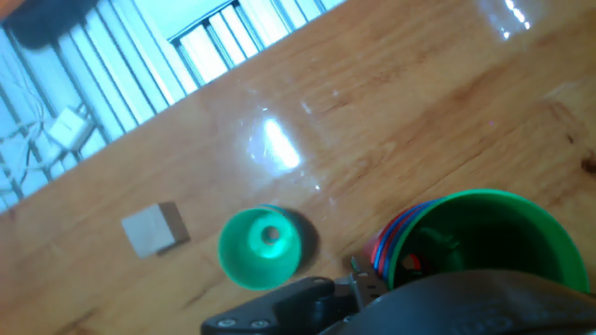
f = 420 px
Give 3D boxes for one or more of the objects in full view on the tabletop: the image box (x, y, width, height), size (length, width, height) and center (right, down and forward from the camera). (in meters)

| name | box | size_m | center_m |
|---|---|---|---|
| wooden block | [122, 202, 67, 56] | [0.055, 0.052, 0.053] | [-0.165, 0.074, 0.510] |

